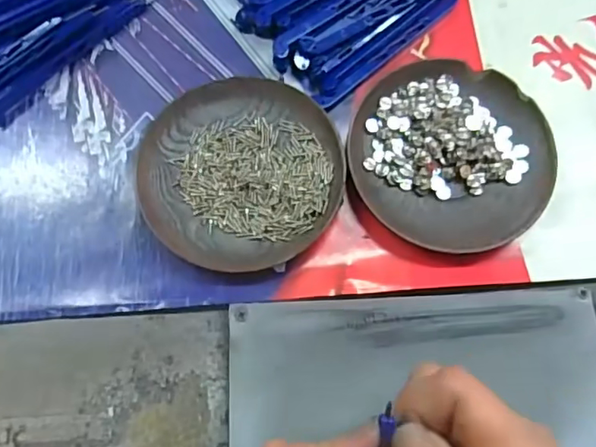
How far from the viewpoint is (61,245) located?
0.310m

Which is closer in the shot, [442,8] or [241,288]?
[241,288]

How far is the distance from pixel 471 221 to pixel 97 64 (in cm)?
25.2

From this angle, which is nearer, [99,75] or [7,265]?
[7,265]

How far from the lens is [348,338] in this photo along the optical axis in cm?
29.1

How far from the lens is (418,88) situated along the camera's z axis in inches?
12.82

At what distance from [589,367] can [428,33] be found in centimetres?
21.6

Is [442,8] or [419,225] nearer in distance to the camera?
[419,225]

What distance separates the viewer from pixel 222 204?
0.309 m

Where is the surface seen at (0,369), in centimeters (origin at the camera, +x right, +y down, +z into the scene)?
(-16.4, 8.0, 29.3)

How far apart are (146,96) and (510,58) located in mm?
232

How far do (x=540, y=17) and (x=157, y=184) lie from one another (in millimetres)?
266

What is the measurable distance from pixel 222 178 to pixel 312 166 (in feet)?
0.174

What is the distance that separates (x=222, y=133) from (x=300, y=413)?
0.164 meters

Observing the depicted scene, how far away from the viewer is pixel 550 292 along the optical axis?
1.002 ft

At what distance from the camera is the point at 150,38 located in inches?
13.65

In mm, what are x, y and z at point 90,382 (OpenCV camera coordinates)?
(-113, 86, 292)

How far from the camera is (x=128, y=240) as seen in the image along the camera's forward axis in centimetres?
31.2

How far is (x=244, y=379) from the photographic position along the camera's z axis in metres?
0.287

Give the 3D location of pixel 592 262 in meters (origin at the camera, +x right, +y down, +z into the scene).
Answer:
(0.166, 0.021, 0.315)

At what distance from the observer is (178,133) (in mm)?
321
